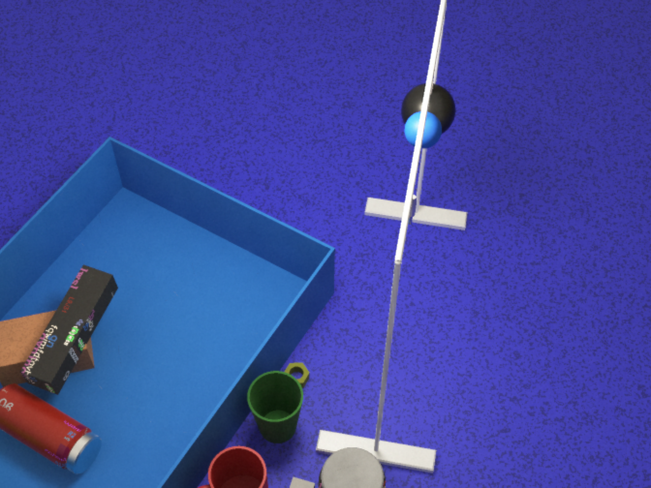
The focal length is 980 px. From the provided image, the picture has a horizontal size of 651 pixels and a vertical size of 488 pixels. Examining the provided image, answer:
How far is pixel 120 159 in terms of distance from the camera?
1518 mm

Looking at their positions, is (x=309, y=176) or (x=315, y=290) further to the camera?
(x=309, y=176)

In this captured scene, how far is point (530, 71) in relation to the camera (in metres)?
1.743

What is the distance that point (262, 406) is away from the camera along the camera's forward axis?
133.1cm

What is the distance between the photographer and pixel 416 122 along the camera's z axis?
1106 millimetres

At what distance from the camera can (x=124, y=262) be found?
1.500 meters

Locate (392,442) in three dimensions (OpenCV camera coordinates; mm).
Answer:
(91, 270, 1324)

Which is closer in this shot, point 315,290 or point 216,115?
point 315,290

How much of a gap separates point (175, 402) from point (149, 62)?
67.7cm

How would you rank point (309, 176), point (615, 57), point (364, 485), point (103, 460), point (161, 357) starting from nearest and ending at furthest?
point (364, 485)
point (103, 460)
point (161, 357)
point (309, 176)
point (615, 57)

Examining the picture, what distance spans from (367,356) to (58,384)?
43.2cm

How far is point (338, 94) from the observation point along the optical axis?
170.9 centimetres

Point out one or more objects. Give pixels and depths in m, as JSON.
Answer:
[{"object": "jar", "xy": [44, 428], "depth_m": 1.278}, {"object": "nut", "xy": [298, 369], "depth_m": 1.389}, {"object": "box", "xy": [70, 329], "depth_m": 1.323}, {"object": "cup", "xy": [276, 404], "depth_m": 1.347}]

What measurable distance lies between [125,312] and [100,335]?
51 mm

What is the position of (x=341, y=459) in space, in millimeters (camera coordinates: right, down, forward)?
(20, 269, 1217)

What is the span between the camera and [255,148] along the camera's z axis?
163.6 cm

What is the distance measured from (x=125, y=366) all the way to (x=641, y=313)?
0.764m

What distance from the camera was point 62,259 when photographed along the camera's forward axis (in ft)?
4.929
